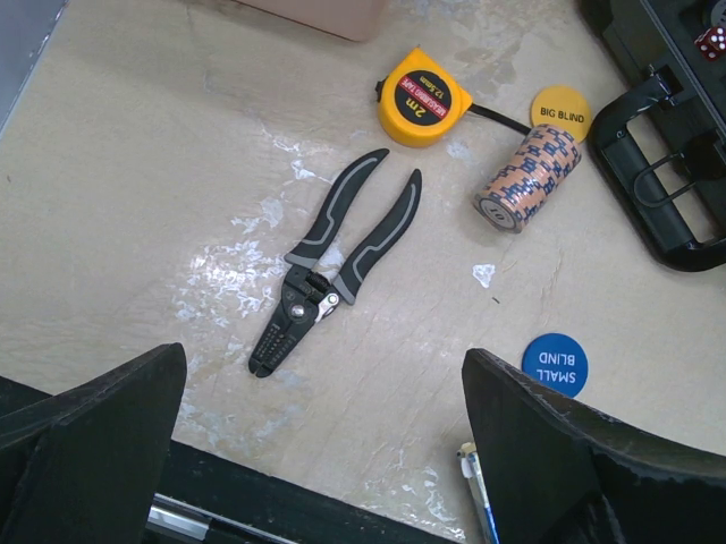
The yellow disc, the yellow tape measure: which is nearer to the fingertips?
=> yellow tape measure
